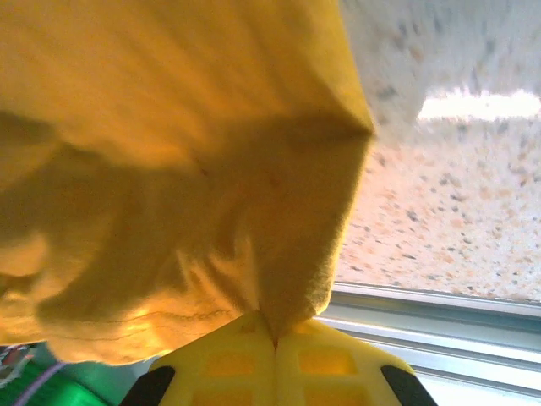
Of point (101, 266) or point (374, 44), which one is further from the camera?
point (101, 266)

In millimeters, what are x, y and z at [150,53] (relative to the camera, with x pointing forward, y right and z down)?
(111, -41, -52)

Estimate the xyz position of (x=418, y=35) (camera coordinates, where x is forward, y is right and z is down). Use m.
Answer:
(0.088, 0.039, -0.046)

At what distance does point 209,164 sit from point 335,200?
5.9cm

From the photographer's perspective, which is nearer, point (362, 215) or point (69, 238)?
point (362, 215)

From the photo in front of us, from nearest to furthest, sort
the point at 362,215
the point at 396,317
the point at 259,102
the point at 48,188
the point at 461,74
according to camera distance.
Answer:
the point at 461,74 → the point at 259,102 → the point at 362,215 → the point at 48,188 → the point at 396,317

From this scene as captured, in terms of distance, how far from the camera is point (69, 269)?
0.16m

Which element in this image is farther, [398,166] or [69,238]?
[69,238]

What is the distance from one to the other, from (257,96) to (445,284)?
0.12 metres

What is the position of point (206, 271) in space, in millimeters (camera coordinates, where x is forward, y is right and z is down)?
(144, -28, 28)

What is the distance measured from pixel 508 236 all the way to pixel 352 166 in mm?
67

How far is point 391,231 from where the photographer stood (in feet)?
0.45

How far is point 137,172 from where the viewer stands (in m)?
0.15

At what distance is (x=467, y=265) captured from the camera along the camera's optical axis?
0.14m

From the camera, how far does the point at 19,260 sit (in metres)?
0.16

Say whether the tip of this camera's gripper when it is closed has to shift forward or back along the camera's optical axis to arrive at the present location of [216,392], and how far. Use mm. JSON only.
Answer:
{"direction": "back", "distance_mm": 35}

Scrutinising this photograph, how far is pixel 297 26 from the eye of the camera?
0.299ft

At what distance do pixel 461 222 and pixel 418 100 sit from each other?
0.05 m

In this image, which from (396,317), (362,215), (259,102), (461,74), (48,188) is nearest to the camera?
(461,74)

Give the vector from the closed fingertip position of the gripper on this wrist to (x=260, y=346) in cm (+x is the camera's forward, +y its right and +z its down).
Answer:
(-2.3, -0.4, -0.5)

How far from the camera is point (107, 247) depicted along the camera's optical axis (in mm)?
158

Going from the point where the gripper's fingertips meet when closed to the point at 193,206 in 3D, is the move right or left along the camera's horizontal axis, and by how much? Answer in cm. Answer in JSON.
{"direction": "left", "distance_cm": 3.5}

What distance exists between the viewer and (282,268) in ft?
0.32

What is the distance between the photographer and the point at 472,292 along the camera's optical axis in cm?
14.7

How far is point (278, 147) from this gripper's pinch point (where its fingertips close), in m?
0.06

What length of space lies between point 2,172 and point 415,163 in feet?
0.59

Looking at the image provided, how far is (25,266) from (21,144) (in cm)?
5.7
